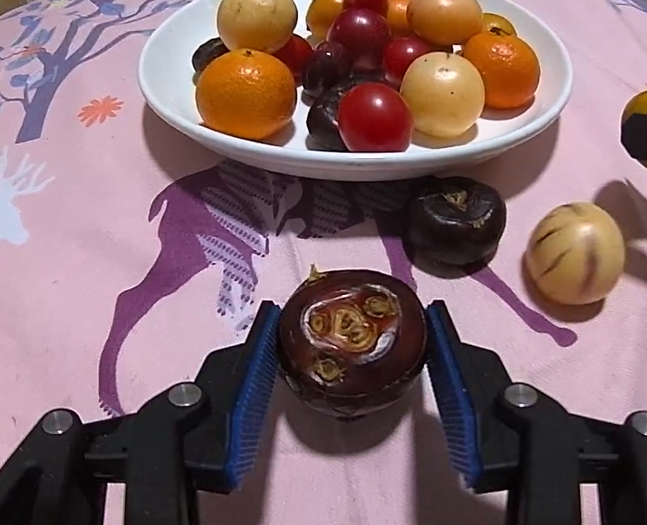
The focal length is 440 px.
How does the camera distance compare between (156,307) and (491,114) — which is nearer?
(156,307)

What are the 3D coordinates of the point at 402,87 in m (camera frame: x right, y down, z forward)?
(0.037, -0.082, 0.189)

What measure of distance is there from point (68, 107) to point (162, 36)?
0.288 feet

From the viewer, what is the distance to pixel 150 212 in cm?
19.4

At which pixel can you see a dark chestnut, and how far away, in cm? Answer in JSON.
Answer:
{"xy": [351, 352], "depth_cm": 10.4}

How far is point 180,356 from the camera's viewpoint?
0.497 ft

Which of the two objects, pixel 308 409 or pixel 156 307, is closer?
pixel 308 409

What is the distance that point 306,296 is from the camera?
0.370 ft

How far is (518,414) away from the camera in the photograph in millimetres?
70

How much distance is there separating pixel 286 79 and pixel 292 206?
2.27 inches

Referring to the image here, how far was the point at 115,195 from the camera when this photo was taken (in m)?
0.202

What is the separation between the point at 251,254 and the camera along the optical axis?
7.01 inches

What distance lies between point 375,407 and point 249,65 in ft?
0.485

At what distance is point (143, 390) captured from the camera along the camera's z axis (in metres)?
0.143

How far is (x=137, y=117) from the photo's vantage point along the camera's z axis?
23.6 centimetres

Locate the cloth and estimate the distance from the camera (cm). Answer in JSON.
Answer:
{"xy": [3, 306], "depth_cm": 16.0}

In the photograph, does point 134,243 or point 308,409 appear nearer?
point 308,409

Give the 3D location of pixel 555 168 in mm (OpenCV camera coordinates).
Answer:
(119, -46, 196)

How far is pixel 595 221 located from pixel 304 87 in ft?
0.517
